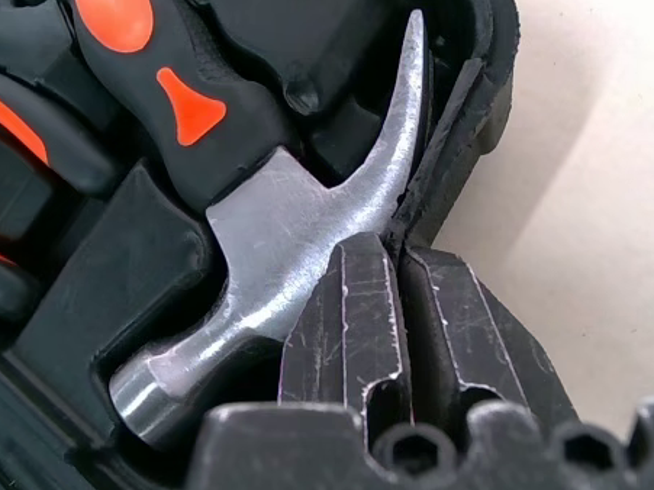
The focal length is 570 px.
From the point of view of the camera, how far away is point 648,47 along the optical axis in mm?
126

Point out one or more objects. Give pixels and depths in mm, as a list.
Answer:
- hammer (270,237): 113 mm

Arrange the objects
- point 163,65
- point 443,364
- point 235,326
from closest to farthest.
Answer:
point 443,364 → point 235,326 → point 163,65

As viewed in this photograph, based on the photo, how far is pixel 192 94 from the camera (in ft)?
0.427

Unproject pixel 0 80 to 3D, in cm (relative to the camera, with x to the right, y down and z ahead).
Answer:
(-8.3, -4.2, 15.0)

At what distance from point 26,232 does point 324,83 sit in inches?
3.06

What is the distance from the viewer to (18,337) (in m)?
0.135

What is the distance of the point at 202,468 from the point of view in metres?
0.039

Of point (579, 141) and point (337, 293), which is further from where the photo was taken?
point (579, 141)

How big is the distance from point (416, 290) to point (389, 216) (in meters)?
0.020

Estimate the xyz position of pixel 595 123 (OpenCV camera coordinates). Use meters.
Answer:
(0.059, -0.027, 0.124)

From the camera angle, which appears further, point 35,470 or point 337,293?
point 35,470

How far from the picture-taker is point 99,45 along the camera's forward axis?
0.466 feet

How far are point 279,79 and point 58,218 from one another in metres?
0.064

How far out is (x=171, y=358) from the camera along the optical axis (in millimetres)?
115

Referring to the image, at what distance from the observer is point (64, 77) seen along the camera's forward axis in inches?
5.86

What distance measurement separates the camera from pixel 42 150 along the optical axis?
0.459 feet

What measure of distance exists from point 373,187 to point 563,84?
0.064 meters
